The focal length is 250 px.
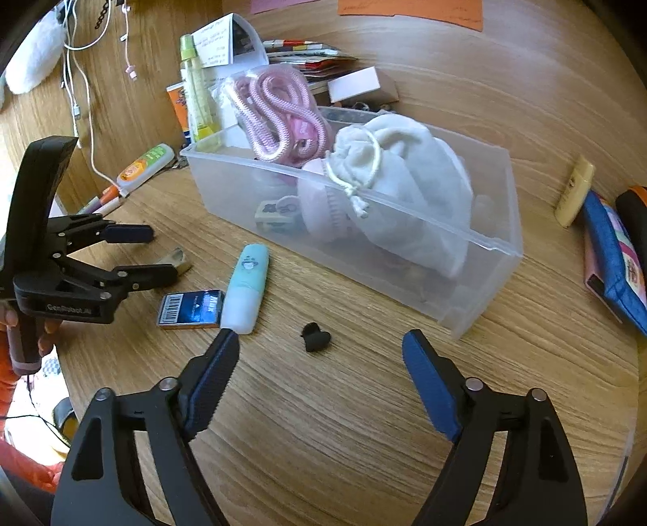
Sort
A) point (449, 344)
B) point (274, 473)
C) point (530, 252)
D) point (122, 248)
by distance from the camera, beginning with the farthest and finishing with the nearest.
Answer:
point (122, 248), point (530, 252), point (449, 344), point (274, 473)

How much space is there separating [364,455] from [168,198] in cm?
33.3

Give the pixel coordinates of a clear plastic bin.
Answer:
[485, 283]

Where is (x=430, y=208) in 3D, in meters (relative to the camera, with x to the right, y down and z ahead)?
(0.058, -0.031, 0.120)

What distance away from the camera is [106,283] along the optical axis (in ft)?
0.393

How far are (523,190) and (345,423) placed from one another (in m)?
0.372

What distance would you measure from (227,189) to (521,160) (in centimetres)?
36.7

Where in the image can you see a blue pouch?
[614,259]

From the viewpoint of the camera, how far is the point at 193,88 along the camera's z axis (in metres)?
0.269

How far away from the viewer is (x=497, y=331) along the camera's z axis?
137mm

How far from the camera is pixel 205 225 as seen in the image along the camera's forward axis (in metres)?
0.225

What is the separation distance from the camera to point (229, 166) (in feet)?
0.511

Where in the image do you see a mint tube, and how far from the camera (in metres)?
(246, 291), 0.153 metres

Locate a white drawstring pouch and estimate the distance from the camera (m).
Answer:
(409, 186), 0.112 m

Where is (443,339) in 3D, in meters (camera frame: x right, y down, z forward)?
(0.078, 0.045, 0.139)

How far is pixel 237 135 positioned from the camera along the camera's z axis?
0.226m

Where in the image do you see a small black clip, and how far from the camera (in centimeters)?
[316, 336], 13.8 centimeters

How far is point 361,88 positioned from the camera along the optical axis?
0.807ft

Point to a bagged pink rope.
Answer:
(279, 105)

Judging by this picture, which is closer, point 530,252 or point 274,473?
point 274,473

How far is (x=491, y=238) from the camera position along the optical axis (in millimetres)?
88

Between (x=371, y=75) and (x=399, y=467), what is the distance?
1.185 feet

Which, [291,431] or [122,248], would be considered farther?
[122,248]
